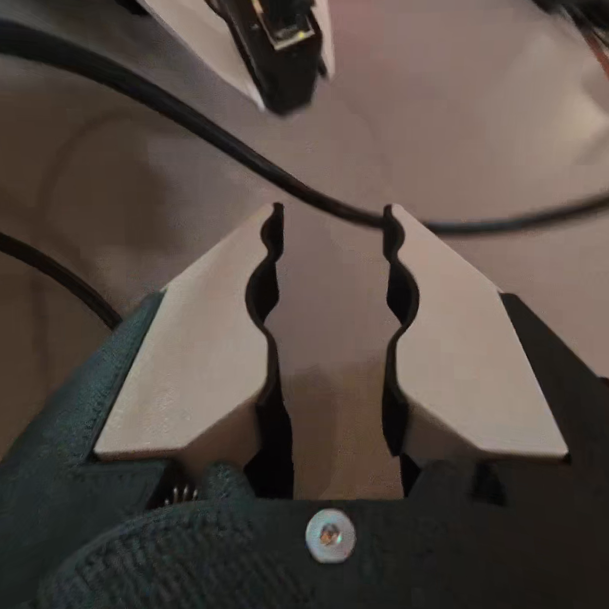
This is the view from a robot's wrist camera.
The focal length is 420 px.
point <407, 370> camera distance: 0.077m
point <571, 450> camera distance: 0.064m
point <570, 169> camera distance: 0.317m
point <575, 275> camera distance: 0.286m
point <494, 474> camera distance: 0.063m
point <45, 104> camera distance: 0.207m
